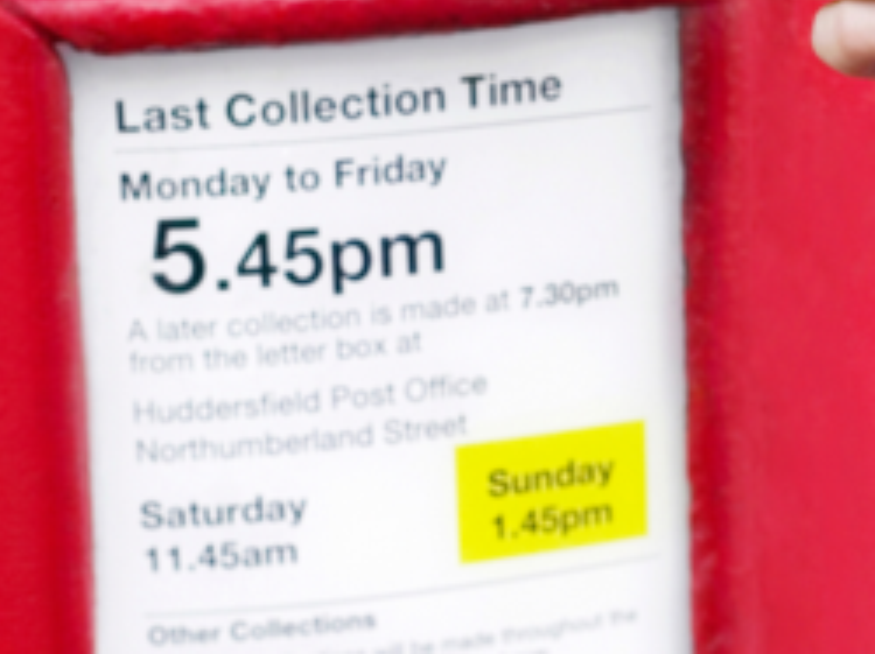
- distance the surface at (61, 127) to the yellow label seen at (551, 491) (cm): 15.4
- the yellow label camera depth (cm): 83.0
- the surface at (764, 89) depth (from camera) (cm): 82.4
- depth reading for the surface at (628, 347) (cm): 82.7
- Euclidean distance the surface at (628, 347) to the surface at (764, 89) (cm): 7.4
